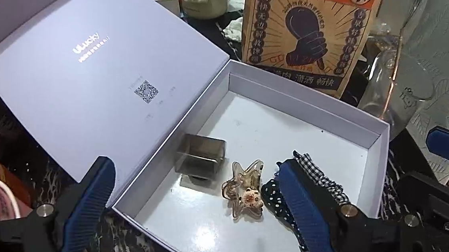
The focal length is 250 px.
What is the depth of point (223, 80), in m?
0.31
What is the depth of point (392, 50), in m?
0.23
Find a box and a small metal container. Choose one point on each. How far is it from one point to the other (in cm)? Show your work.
Box: at (379, 143), depth ≈ 22.7 cm
Small metal container: at (202, 158), depth ≈ 23.3 cm
Difference across the image ≈ 21.3 cm
Depth difference = 23.3 - 22.7 = 0.6 cm
Straight-line distance = sqrt(difference across the image^2 + depth difference^2) = sqrt(21.3^2 + 0.6^2) = 21.3 cm
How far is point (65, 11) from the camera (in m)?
0.26
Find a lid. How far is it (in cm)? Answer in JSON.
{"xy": [84, 63], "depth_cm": 23.8}
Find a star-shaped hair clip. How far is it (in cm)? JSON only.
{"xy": [246, 193], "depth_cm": 21.6}
